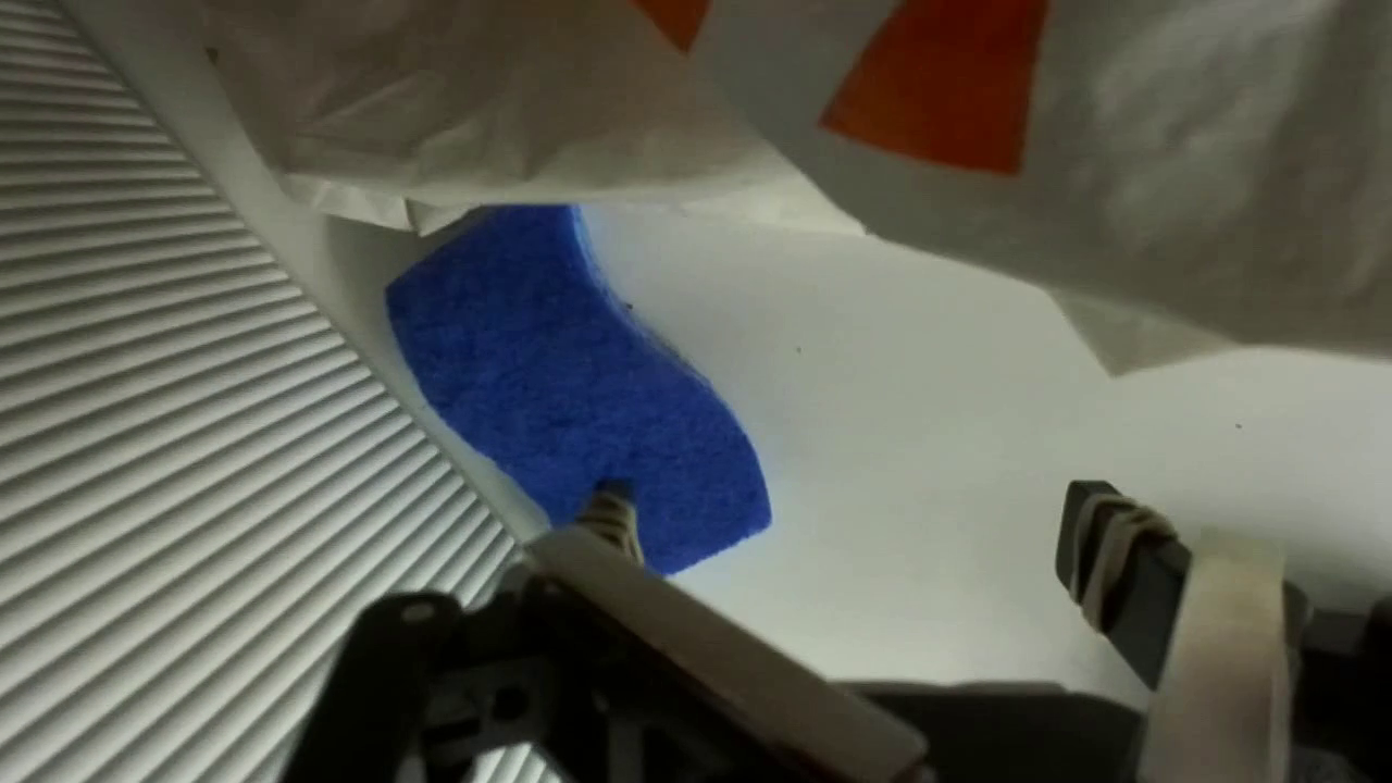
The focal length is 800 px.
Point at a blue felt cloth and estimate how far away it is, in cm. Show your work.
Pixel: (552, 382)
Edge pixels: (453, 240), (696, 561)
Apparent size = √((696 − 453)² + (561 − 240)²) = 403 px
Real size ≈ 11.4 cm
Depth = focal length × real size / apparent size = 800 × 11.4 / 403 = 22.6 cm
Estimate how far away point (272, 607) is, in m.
0.186
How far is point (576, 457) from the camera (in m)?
0.228
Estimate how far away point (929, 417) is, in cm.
22.0
